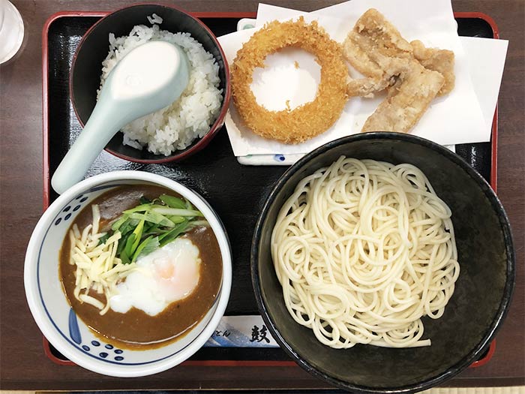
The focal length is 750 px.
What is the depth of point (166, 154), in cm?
61.3
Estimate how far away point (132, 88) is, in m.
0.56
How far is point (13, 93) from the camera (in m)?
0.66
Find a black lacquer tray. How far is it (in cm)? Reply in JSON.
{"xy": [207, 169], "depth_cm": 64.2}
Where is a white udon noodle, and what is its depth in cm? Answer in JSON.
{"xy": [366, 254], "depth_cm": 57.9}
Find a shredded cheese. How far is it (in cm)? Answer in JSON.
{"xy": [96, 263], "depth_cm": 57.0}
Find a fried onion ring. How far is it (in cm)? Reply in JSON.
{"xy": [306, 112], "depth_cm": 63.0}
